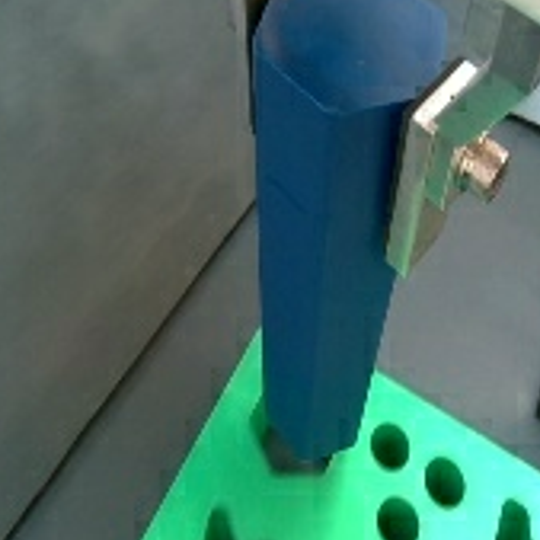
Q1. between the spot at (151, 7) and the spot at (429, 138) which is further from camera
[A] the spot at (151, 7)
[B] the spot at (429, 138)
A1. A

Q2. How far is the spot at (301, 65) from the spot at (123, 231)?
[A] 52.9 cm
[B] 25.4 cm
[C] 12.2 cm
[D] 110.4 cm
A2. B

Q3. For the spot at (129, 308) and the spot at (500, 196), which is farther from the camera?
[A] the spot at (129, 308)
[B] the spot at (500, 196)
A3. B

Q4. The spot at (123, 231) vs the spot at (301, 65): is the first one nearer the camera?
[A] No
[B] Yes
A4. A

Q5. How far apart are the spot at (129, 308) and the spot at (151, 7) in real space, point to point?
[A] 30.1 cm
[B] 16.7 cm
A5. B

